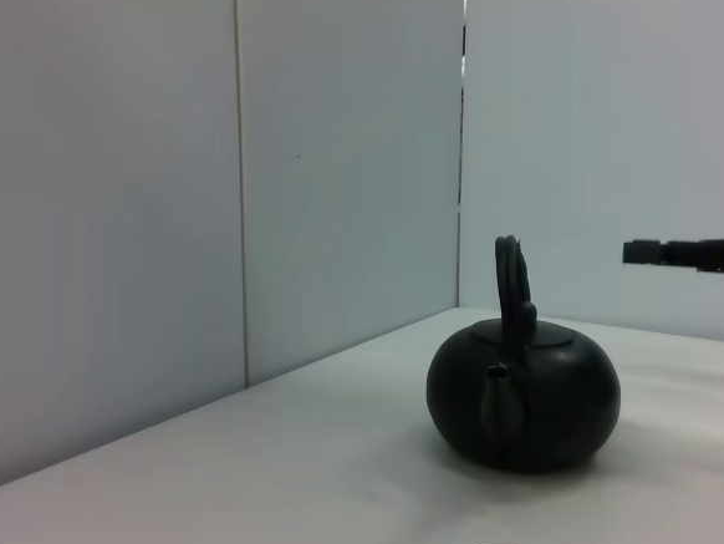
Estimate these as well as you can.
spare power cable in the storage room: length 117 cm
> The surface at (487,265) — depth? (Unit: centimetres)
Around 99.3 centimetres.
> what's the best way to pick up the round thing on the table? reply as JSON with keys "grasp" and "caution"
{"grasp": "close on the upright handle arching over the top and lift straight up", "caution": "keep it level in case there's liquid inside, and don't pull on the spout"}
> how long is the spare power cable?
The spare power cable is 117 cm long.
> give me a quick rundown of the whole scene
A dark, rounded teapot with an upright handle sits on a white surface, its spout facing roughly toward the camera. Plain pale panels stand behind and to the left, with visible seams between them. A dark bar-like part sticks in from the right edge.
